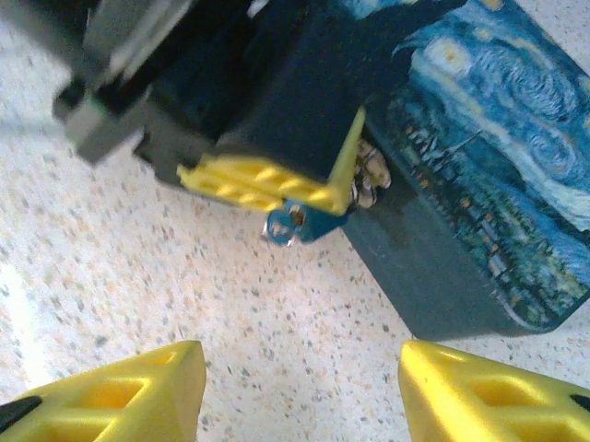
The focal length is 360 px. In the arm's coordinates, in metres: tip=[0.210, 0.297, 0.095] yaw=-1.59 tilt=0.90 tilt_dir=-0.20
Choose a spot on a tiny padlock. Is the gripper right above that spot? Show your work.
Tiny padlock: pixel (295, 224)
Going straight down, the gripper lands at: (260, 370)
Gap right in the image ≈ 0.004 m
Gap up in the image ≈ 0.049 m
Image right, in the arm's axes = (cos(yaw), sin(yaw)) = (cos(-1.59), sin(-1.59)) = (-0.019, -1.000)
Image up, in the arm's axes = (-sin(yaw), cos(yaw)) = (1.000, -0.019)
Move = gap right × image right + gap up × image up = 0.004 × (-0.019, -1.000) + 0.049 × (1.000, -0.019) = (0.049, -0.005) m
Target = tip + move = (0.210, 0.297) + (0.049, -0.005) = (0.259, 0.292) m
Distance to move = √(0.049² + (-0.005)²) = 0.049 m
Lined up (within 0.02 m)? 0.049 ≥ 0.02, so no
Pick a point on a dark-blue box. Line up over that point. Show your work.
Dark-blue box: pixel (498, 184)
Going straight down, the gripper lands at: (260, 370)
Gap right in the image ≈ 0.083 m
Gap up in the image ≈ 0.066 m
Image right, in the arm's axes = (cos(yaw), sin(yaw)) = (cos(-1.59), sin(-1.59)) = (-0.019, -1.000)
Image up, in the arm's axes = (-sin(yaw), cos(yaw)) = (1.000, -0.019)
Move = gap right × image right + gap up × image up = 0.083 × (-0.019, -1.000) + 0.066 × (1.000, -0.019) = (0.064, -0.084) m
Target = tip + move = (0.210, 0.297) + (0.064, -0.084) = (0.274, 0.213) m
Distance to move = √(0.064² + (-0.084)²) = 0.106 m
Lined up before the move (within 0.02 m)? 0.106 ≥ 0.02, so no
